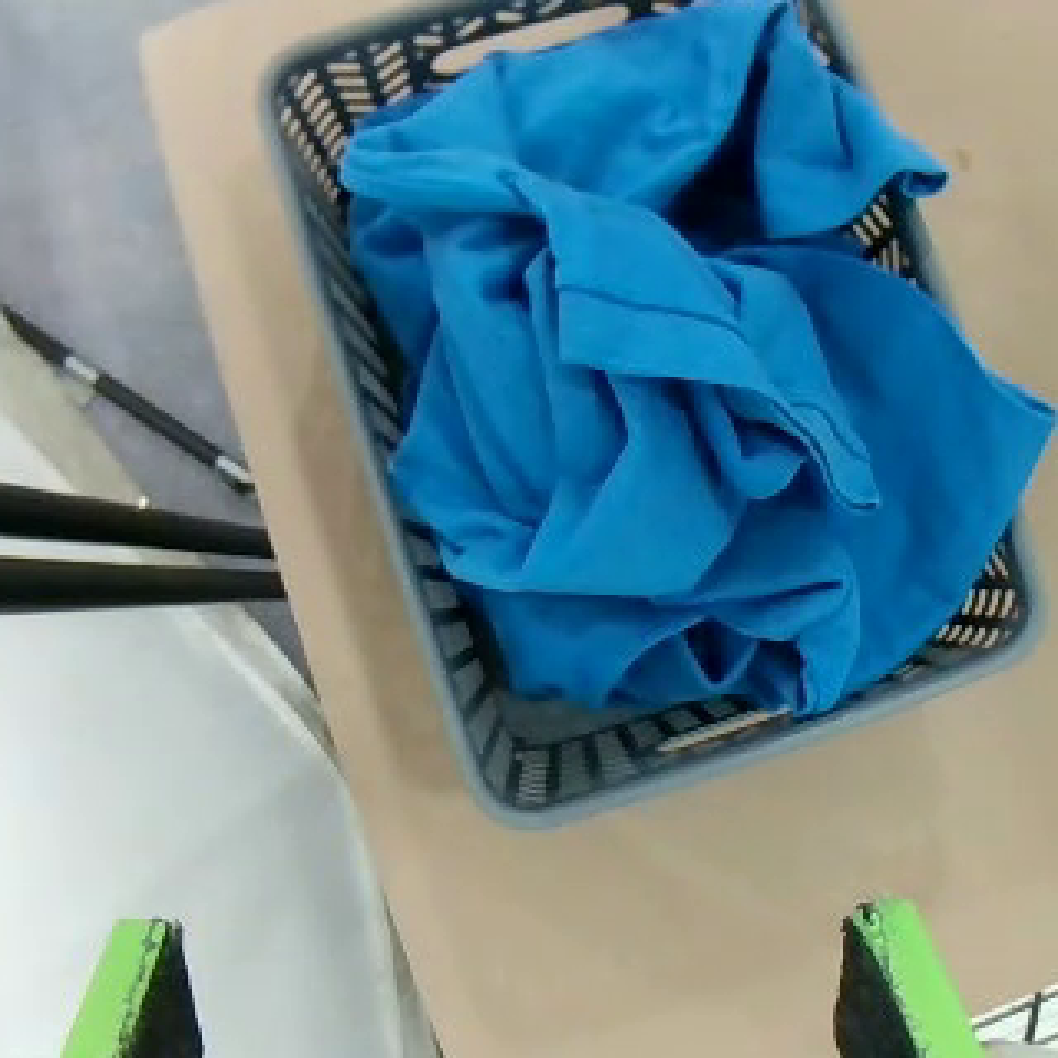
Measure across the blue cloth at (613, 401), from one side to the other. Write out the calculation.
True span ≈ 19.7 cm
Edge pixels: (402, 496), (894, 277)
Apparent span = sqrt((894 - 402)^2 + (496 - 277)^2) = 539 px
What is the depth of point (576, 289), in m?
0.335
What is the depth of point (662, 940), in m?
0.549
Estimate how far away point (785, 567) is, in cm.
41.0
